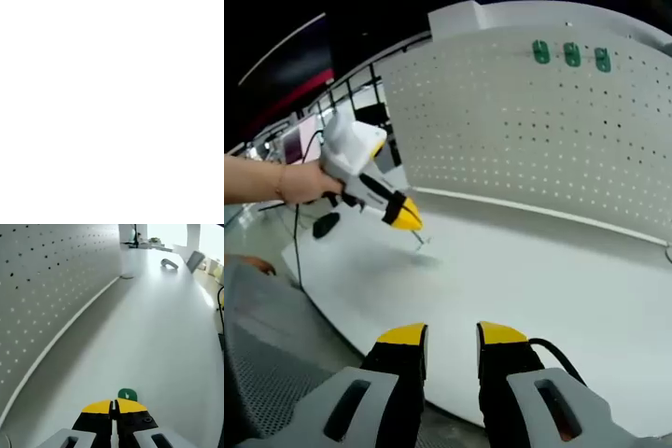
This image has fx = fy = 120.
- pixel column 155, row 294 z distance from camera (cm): 37
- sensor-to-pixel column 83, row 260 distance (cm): 27
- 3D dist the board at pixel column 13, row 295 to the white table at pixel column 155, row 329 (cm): 29
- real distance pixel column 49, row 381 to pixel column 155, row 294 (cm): 39
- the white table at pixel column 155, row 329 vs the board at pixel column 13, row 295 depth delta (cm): 12
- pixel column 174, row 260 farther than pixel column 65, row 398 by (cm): 70
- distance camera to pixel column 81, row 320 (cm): 30
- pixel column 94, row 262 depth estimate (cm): 31
